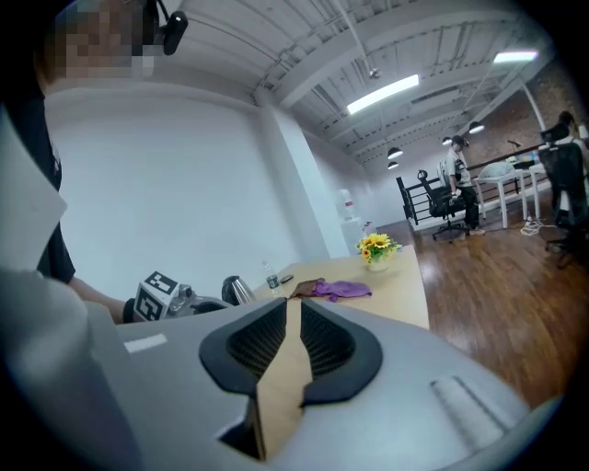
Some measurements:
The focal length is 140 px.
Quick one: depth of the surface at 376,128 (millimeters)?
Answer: I'd say 3354 mm.
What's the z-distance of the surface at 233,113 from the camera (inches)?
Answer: Roughly 47.5 in from the viewpoint.
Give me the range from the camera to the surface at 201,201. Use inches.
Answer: Close to 34.0 in.
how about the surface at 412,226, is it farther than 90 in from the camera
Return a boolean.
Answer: true
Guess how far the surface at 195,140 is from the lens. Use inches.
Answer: I'd say 34.6 in.
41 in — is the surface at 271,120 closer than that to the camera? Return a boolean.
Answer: false
